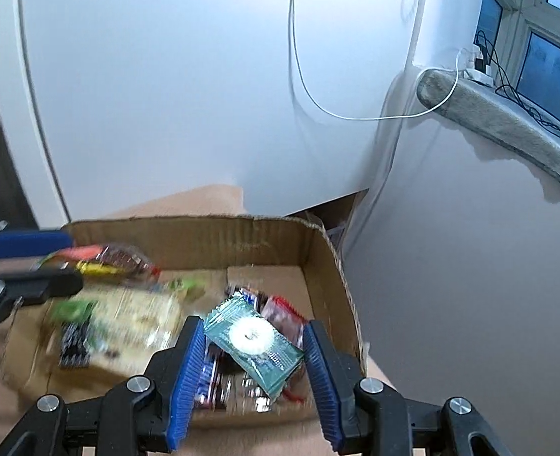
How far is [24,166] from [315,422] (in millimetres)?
385

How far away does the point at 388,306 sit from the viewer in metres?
0.756

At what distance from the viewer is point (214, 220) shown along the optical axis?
0.278 metres

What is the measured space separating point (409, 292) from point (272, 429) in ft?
1.917

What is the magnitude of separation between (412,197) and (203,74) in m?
0.492

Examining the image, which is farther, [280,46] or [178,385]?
[280,46]

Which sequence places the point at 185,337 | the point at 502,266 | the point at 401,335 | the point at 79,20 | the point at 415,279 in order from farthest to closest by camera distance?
the point at 401,335
the point at 415,279
the point at 502,266
the point at 79,20
the point at 185,337

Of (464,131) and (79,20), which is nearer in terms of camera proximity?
(79,20)

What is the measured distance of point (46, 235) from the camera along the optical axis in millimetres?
142

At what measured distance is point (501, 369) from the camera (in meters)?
0.481

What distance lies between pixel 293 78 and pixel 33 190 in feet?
1.228

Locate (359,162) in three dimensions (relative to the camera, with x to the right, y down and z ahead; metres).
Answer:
(0.169, -0.139, 0.634)

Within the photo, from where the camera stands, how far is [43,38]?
19.2 cm

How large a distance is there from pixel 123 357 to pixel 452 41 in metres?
0.826

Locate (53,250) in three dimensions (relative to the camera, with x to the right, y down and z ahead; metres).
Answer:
(-0.134, 0.011, 0.148)

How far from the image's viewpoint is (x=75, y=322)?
0.186 m

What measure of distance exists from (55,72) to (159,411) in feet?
1.073

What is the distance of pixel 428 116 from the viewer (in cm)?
53.6

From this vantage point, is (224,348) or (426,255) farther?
(426,255)

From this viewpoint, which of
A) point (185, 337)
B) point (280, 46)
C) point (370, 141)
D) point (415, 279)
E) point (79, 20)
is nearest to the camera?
point (185, 337)

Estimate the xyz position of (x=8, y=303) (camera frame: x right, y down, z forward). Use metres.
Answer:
(-0.123, 0.032, 0.097)

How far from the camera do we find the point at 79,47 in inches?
8.82

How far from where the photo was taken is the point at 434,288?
2.040 feet
